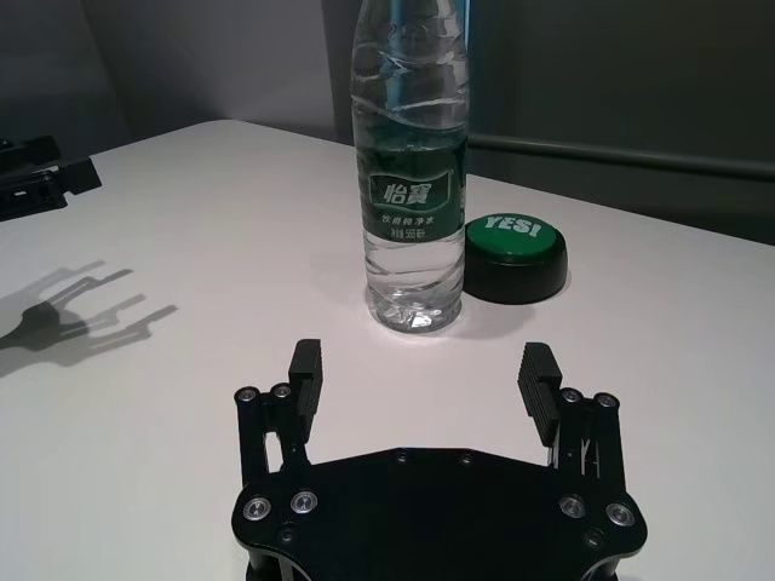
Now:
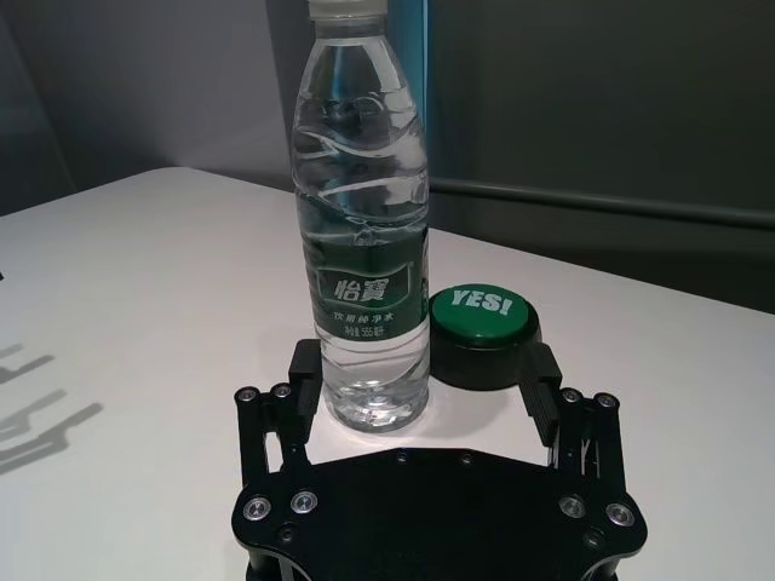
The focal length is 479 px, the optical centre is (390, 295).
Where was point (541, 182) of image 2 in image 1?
[580, 139]
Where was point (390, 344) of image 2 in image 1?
[430, 247]
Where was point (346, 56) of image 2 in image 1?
out of view
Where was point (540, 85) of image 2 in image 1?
[583, 40]
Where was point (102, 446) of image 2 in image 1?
[178, 336]
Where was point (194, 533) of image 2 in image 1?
hidden
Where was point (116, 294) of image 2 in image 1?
[181, 223]
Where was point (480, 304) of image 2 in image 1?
[511, 227]
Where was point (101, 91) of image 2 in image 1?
[157, 47]
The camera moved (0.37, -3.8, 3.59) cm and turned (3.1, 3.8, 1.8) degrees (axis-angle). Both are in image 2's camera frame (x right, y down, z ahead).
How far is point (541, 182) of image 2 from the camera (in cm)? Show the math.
In image 1: (580, 139)
Lens distortion: small
Corrected for the turn = (580, 139) rotated by (-3.1, -3.8, -1.8) degrees = (537, 165)
Disparity in y = 165 − 182 = -17 px
Pixels from centre = 165 − 295 = -130 px
Depth = (focal length × move down − pixels from centre × move ahead) / disparity = (479 × (-3.8) − (-130) × 3.59) / (-17) = (-1820.2 − (-466.7)) / (-17) = -1353.5 / (-17) = 79.6 cm
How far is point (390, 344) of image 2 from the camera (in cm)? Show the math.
In image 1: (430, 247)
Lens distortion: small
Corrected for the turn = (430, 247) rotated by (-3.1, -3.8, -1.8) degrees = (397, 272)
Disparity in y = 272 − 344 = -72 px
Pixels from centre = 272 − 295 = -23 px
Depth = (focal length × move down − pixels from centre × move ahead) / disparity = (479 × (-3.8) − (-23) × 3.59) / (-72) = (-1820.2 − (-82.57)) / (-72) = -1737.63 / (-72) = 24.1 cm
